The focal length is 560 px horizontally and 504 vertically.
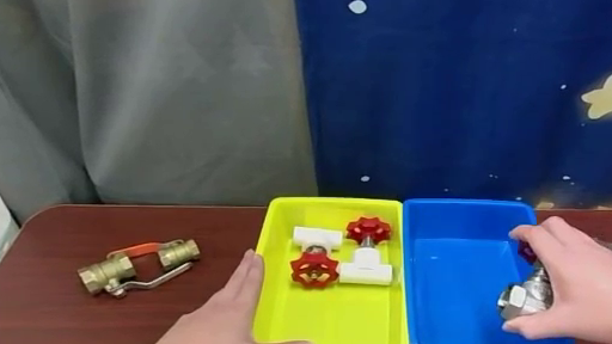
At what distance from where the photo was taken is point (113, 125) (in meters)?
0.797

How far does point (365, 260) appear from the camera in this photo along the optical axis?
697 mm

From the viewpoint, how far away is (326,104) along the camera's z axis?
0.705 metres

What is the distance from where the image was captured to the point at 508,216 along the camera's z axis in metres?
0.712

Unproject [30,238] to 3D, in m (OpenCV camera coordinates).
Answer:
(-0.356, 0.098, 0.807)

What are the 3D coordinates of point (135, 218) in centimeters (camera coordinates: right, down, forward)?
(-23.6, 7.5, 84.8)

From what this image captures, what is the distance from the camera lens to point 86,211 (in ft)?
2.832

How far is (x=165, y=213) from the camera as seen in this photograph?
0.849 meters

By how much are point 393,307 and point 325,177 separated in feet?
0.736

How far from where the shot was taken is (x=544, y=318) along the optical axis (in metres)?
0.467

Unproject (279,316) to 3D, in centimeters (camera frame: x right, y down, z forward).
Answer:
(-3.1, 19.1, 67.5)

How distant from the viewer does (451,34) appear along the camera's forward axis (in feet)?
2.029

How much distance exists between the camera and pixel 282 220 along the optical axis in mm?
756

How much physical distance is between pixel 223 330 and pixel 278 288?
0.151 meters

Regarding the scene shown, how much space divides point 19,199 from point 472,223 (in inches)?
23.95

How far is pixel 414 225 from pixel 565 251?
254mm
